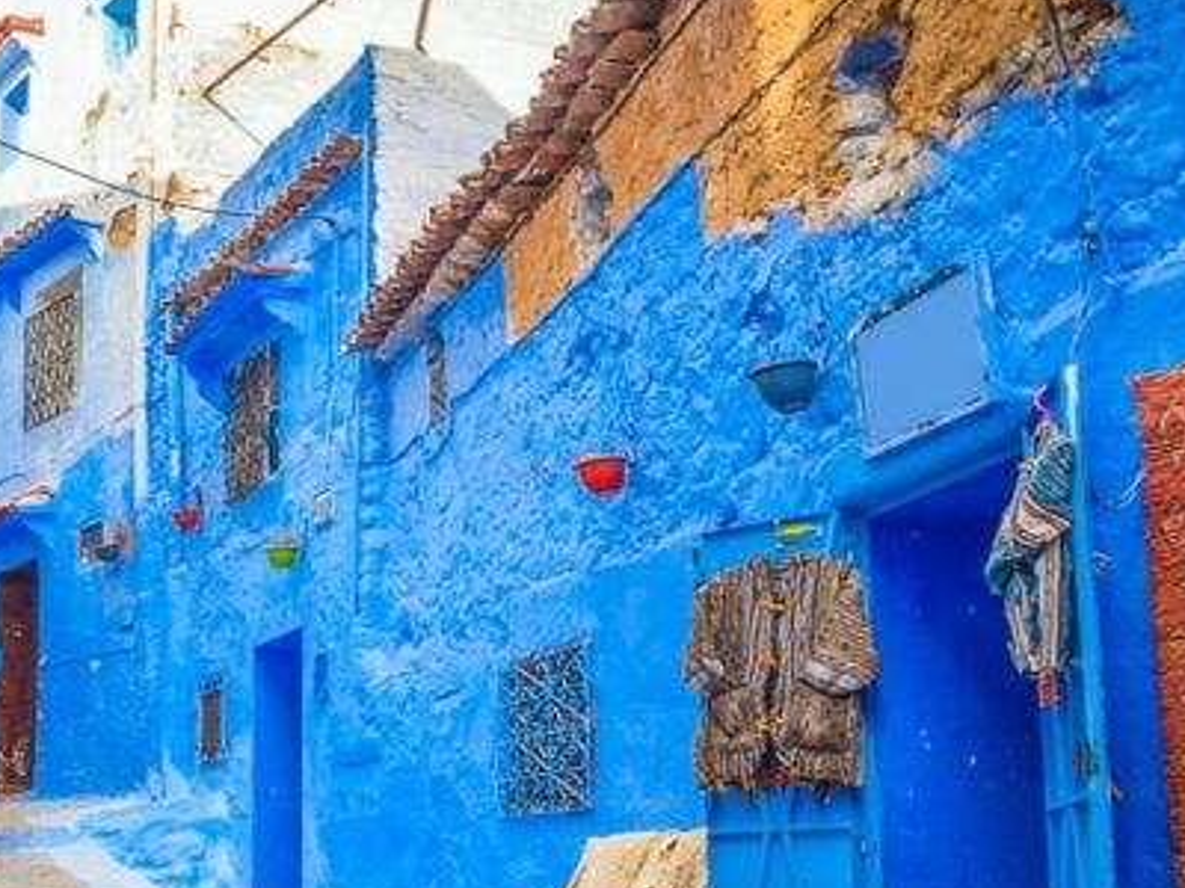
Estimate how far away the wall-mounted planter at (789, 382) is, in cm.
609.4
